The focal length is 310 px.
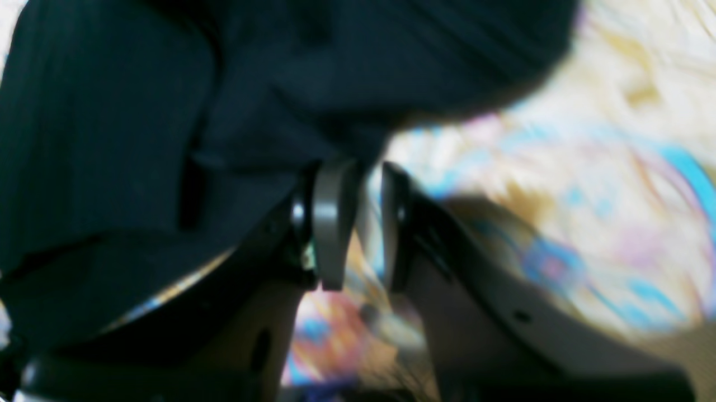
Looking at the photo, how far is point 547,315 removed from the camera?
2.15 inches

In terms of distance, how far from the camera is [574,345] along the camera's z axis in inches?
1.91

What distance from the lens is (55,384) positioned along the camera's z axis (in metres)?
0.038

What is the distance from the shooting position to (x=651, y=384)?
3.8 cm

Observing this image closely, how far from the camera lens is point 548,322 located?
0.053 m

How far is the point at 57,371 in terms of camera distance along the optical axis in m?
0.039
